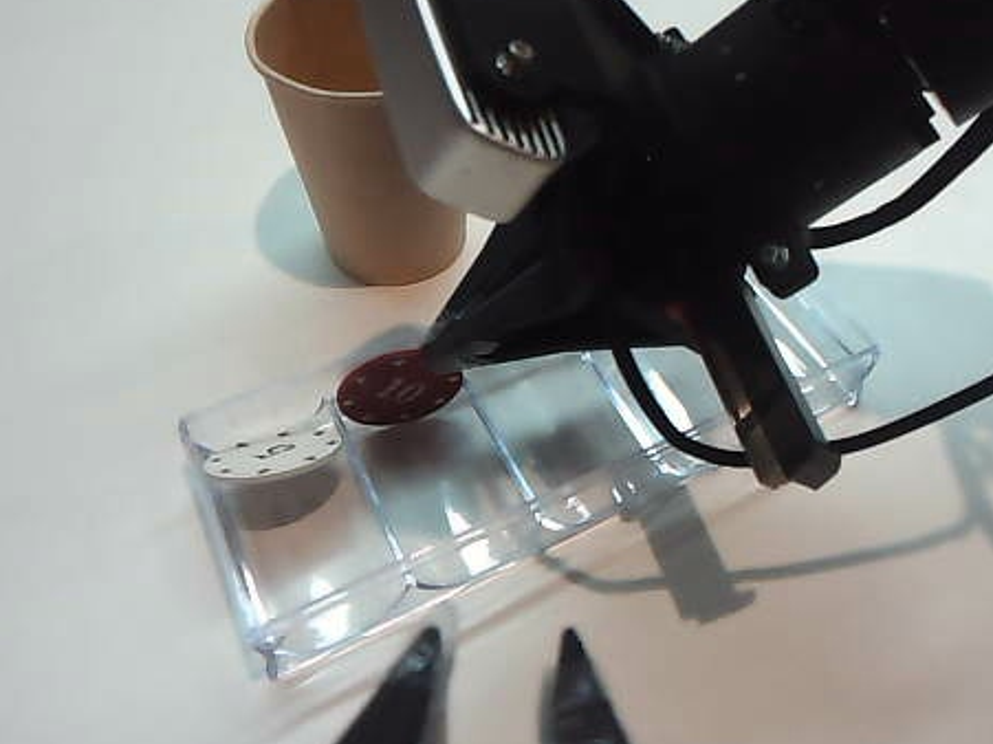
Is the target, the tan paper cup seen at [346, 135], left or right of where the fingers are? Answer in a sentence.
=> For alignment with the tan paper cup seen at [346, 135], the direction of travel is left.
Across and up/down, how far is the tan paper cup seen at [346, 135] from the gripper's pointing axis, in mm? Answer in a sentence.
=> The sideways and vertical offset from the gripper's axis to the tan paper cup seen at [346, 135] is 68 mm to the left and 32 mm down.
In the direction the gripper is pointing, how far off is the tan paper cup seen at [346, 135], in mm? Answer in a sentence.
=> The axial distance from the jaws to the tan paper cup seen at [346, 135] is 218 mm.
